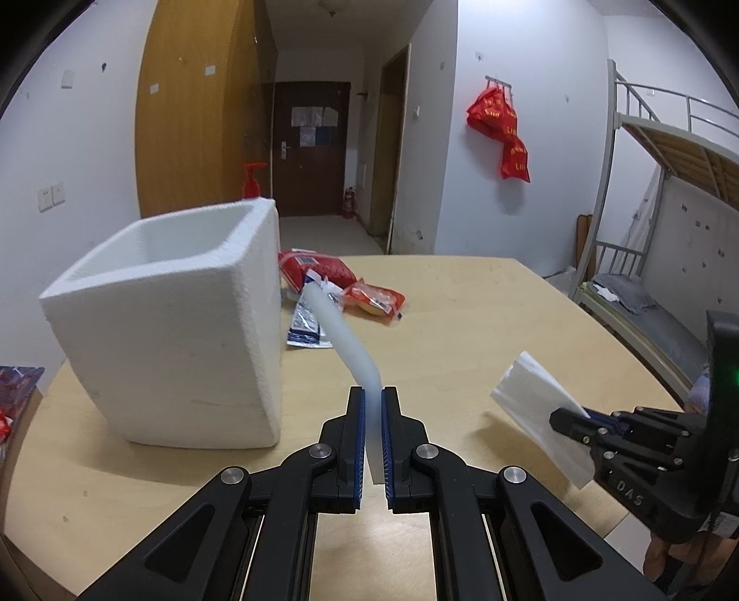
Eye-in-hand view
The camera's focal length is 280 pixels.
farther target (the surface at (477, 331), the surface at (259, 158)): the surface at (259, 158)
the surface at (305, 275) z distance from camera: 37cm
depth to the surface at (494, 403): 27cm
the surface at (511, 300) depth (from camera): 47cm
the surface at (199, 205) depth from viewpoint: 132cm
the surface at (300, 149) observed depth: 332cm
